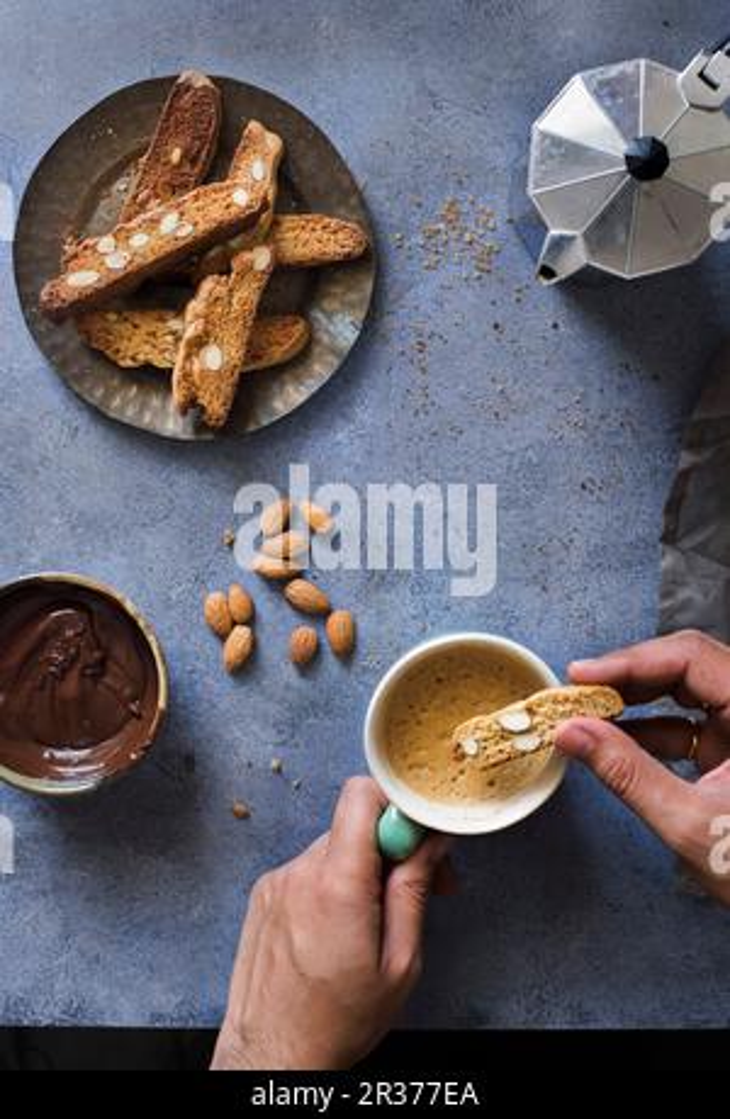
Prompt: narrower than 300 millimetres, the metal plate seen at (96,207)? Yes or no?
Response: Yes

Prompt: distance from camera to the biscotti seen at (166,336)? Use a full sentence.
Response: The distance from the camera to the biscotti seen at (166,336) is 979 millimetres.

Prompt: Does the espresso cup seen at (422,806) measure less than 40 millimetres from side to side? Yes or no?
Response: No

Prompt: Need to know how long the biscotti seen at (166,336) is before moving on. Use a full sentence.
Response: The estimated length of the biscotti seen at (166,336) is 112 millimetres.

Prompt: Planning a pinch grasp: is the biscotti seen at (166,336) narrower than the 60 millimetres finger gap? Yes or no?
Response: Yes

